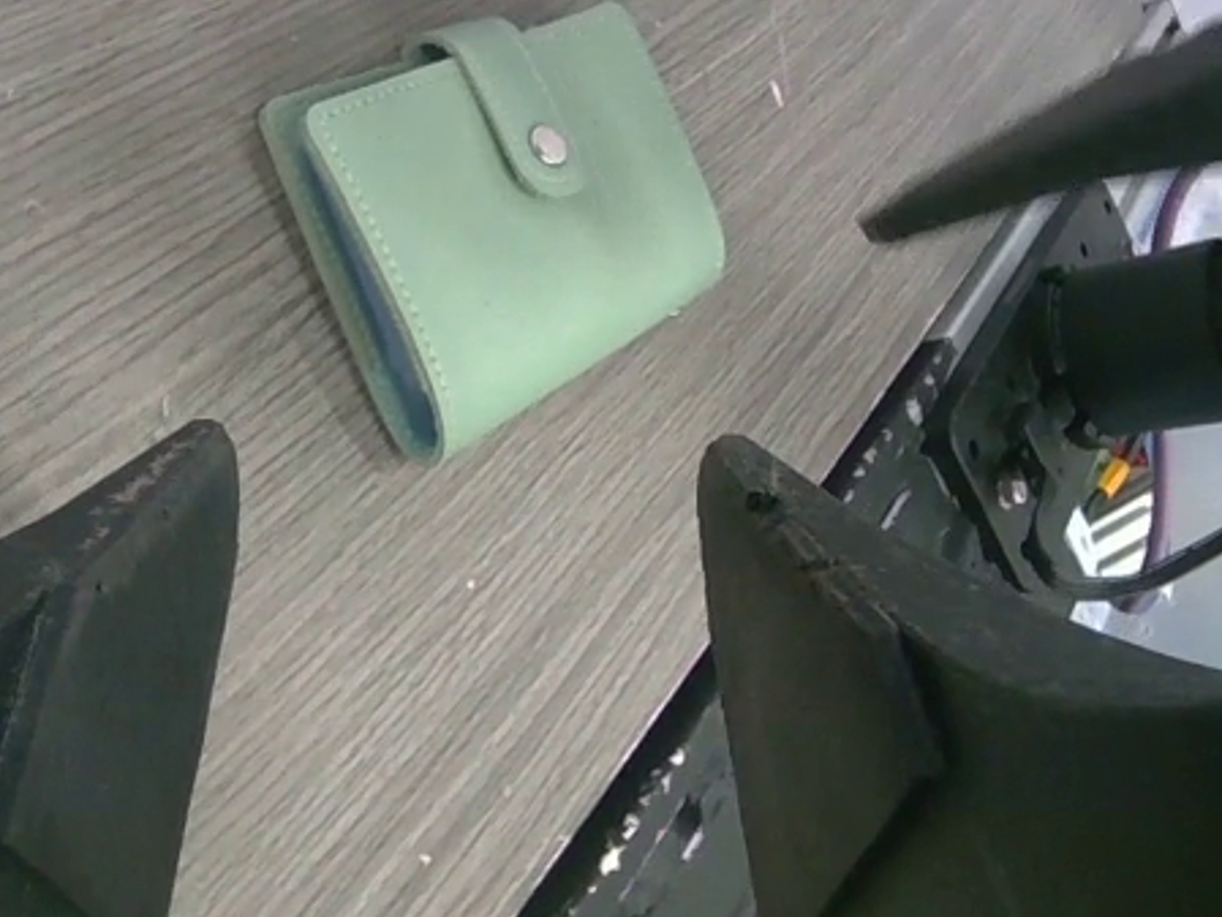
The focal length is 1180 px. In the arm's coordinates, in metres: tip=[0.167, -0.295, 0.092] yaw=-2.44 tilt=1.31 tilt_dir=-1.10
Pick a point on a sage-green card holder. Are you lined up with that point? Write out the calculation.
Sage-green card holder: pixel (488, 172)
Going straight down, the gripper lands at: (180, 538)
Error right in the image ≈ 0.050 m
Error up in the image ≈ 0.078 m
Image right, in the arm's axes = (cos(yaw), sin(yaw)) = (cos(-2.44), sin(-2.44)) = (-0.764, -0.645)
Image up, in the arm's axes = (-sin(yaw), cos(yaw)) = (0.645, -0.764)
Move = error right * image right + error up * image up = 0.050 * (-0.764, -0.645) + 0.078 * (0.645, -0.764) = (0.012, -0.092) m
New position = tip + move = (0.167, -0.295) + (0.012, -0.092) = (0.179, -0.387) m
Length of the move = sqrt(0.012^2 + (-0.092)^2) = 0.093 m
Lined up (within 0.02 m)? 0.093 >= 0.02, so no
